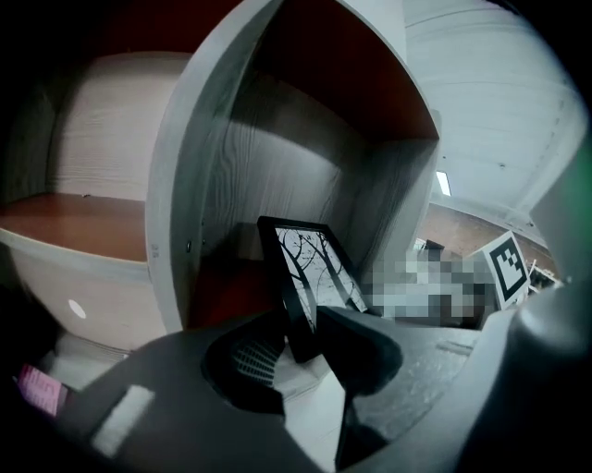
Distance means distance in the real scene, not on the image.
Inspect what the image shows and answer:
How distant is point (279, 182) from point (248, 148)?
59mm

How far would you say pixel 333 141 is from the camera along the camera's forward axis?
0.19 meters

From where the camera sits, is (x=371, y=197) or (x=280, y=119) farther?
(x=371, y=197)

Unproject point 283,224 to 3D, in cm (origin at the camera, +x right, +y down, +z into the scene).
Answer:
(-1.6, -1.4, 15.1)

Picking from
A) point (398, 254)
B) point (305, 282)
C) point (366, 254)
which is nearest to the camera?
point (305, 282)

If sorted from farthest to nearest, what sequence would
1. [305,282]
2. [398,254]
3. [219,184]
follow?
[398,254]
[219,184]
[305,282]

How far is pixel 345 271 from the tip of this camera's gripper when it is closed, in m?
0.06

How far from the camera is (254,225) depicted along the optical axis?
186mm

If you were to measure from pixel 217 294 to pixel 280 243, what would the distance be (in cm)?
8.4

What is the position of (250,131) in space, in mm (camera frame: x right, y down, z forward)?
(-57, -128, 138)

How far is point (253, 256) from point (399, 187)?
251 millimetres

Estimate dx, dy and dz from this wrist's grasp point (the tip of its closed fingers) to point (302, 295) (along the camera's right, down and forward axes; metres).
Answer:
(-0.004, -0.003, 0.006)

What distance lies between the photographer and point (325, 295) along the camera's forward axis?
12.4 cm

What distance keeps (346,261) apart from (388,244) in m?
0.10

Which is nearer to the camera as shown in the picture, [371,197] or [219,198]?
[219,198]

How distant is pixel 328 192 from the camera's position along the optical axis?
222 mm

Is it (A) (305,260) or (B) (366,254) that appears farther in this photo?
(B) (366,254)

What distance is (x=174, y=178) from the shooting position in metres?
0.04

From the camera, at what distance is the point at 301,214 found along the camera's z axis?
0.21 metres

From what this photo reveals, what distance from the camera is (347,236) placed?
0.886 feet

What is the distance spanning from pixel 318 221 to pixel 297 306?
0.15 meters

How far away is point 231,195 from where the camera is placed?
0.16m

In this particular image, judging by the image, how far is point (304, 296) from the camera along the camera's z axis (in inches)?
4.60

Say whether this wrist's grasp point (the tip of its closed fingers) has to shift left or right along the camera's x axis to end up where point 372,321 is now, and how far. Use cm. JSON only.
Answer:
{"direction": "right", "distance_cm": 3.0}

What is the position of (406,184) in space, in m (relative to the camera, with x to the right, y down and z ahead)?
(0.167, -0.083, 0.175)

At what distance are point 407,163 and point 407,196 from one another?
5.7cm

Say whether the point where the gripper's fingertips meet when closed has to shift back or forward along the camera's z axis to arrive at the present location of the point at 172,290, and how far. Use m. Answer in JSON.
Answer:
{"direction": "back", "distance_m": 0.063}
